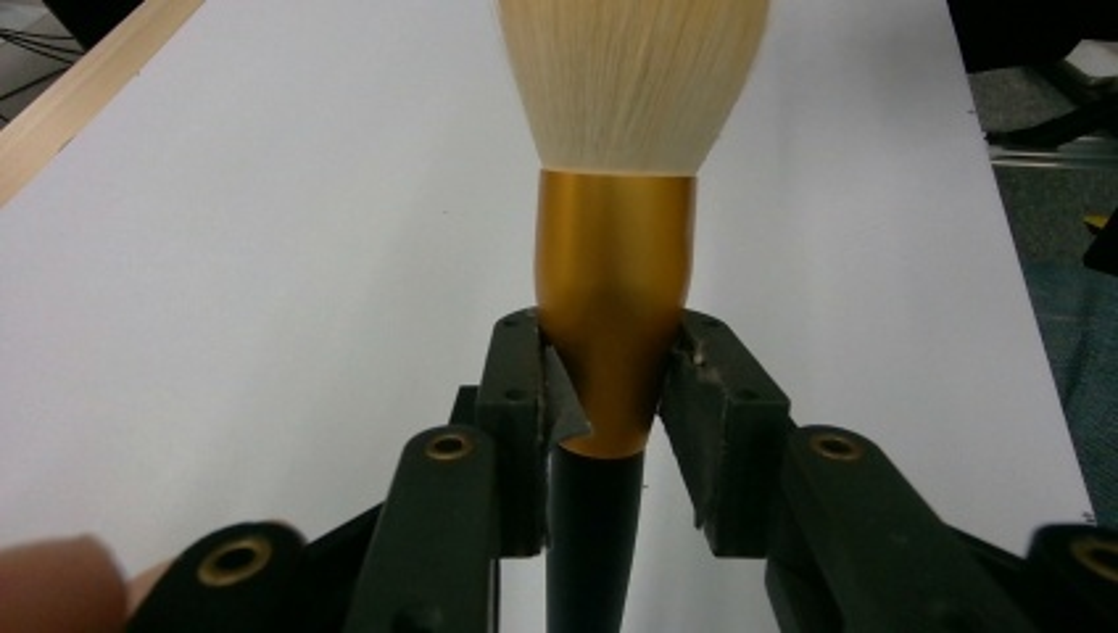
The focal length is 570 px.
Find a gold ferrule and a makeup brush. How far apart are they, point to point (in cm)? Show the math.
Gold ferrule: pixel (615, 220), depth ≈ 8.0 cm
Makeup brush: pixel (631, 67), depth ≈ 7.3 cm
Difference in the image plane ≈ 1.9 cm
Depth difference = 8.0 - 7.3 = 0.7 cm
Distance = √(difference in the image plane² + depth difference²) = √(1.9² + 0.7²) = 2.0 cm
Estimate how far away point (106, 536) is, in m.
0.207
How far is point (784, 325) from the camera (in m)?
0.233
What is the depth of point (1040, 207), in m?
1.263
